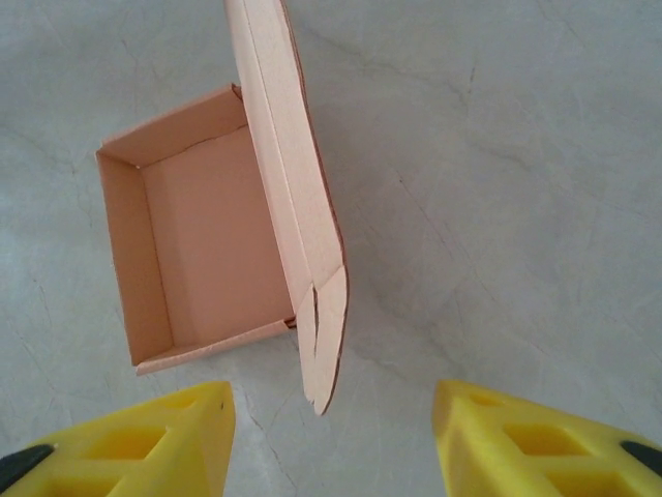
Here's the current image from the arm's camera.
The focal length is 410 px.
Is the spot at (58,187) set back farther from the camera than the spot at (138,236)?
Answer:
yes
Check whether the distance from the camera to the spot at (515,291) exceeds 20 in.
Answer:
no
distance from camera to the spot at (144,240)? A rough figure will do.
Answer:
11 in
